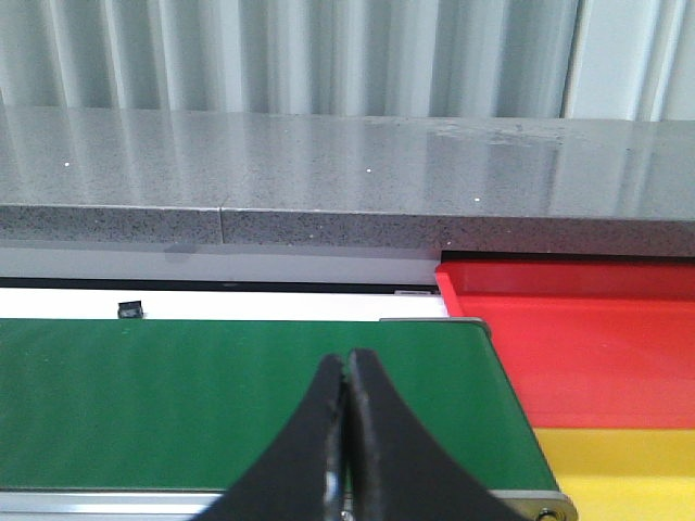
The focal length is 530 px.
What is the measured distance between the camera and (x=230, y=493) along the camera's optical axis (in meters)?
0.07

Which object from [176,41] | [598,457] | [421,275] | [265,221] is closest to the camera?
[598,457]

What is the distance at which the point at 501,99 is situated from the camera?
97.1cm

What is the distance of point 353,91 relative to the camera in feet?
3.14

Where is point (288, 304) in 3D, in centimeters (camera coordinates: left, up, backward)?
(5.7, -5.8, -54.4)

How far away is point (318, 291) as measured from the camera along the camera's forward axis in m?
0.57

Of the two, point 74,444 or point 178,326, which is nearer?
point 74,444

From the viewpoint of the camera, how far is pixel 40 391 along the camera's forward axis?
0.31 m

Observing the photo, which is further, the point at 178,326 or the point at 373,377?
the point at 178,326

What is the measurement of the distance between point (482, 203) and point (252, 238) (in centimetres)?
23.7

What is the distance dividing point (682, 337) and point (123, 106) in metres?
0.93

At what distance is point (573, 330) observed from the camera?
1.629 feet

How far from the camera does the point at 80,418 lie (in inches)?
11.31

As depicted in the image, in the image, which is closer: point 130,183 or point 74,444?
point 74,444

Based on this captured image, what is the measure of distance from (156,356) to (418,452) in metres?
0.29

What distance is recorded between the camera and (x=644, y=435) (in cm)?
33.6

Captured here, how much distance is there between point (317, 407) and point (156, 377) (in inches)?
10.24

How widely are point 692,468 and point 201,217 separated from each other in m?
0.44

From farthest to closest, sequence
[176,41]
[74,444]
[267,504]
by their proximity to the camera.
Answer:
[176,41]
[74,444]
[267,504]

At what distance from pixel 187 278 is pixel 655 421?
44.0cm

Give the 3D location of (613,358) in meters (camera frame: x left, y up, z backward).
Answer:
(-0.227, -0.094, -0.455)

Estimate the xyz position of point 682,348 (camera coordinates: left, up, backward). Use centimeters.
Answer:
(-29.4, -8.8, -46.9)

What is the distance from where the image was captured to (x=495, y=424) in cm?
28.6
